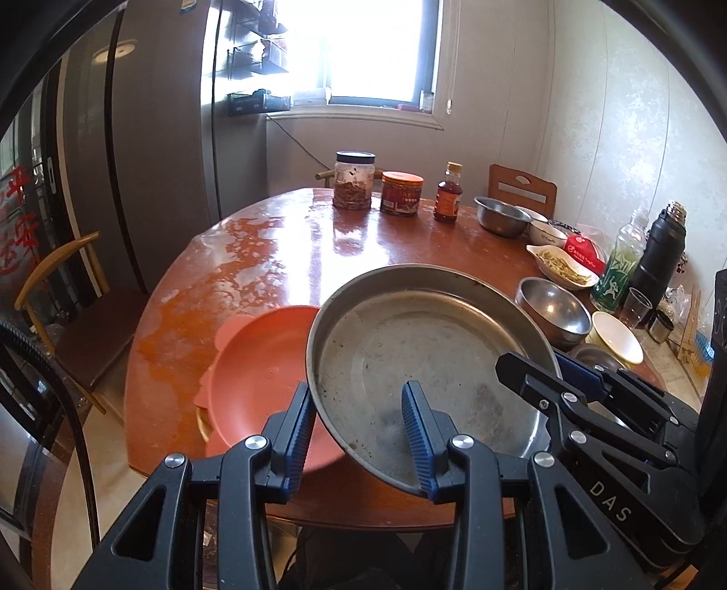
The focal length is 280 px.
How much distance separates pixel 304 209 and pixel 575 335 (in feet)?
1.971

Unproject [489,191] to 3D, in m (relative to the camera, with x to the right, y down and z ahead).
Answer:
(0.624, -0.612, 1.151)

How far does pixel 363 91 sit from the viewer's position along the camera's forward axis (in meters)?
1.118

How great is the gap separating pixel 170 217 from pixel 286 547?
46.54 inches

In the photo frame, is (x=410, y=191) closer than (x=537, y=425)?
No

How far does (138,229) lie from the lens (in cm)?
82.6

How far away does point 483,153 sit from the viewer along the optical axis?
123.4 centimetres

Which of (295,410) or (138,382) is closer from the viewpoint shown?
(295,410)

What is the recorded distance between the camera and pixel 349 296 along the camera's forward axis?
0.159 m

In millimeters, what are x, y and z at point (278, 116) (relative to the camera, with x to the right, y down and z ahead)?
(-423, -1031, 1113)

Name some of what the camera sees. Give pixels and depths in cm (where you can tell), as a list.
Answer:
- chair [67,307]
- orange plate [258,368]: 23.2 cm
- round wooden table [282,255]: 43.8 cm
- large round steel plate [423,348]: 15.9 cm

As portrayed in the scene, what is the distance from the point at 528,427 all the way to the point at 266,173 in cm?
154.3

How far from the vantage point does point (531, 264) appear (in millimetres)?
515

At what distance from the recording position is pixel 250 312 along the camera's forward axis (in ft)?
1.058

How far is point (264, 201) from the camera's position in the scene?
0.664 meters

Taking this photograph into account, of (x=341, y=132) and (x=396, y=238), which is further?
(x=341, y=132)

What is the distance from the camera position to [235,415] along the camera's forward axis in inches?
7.56

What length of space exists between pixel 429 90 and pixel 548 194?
829 millimetres
